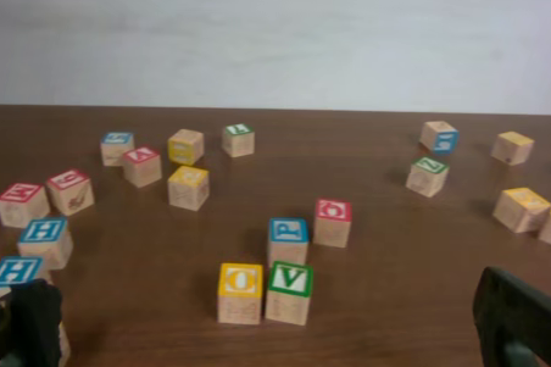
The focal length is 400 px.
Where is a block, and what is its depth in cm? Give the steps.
Position in the image: (239, 293)
Edge pixels: (240, 263), (240, 323)
Size in the image = 323 − 263 = 60 px
Physical size ≈ 4.1 cm
Distance = focal length × physical size / size in the image = 400 × 4.1 / 60 = 27.3 cm
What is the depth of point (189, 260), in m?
0.338
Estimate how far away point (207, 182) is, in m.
0.409
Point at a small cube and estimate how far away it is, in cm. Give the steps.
Position in the image: (521, 212)
Edge pixels: (509, 227), (533, 192)
Size in the image = √((533 − 509)² + (227 − 192)²) = 42 px
Physical size ≈ 4.3 cm
Distance = focal length × physical size / size in the image = 400 × 4.3 / 42 = 41.0 cm
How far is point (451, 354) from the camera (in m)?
0.271
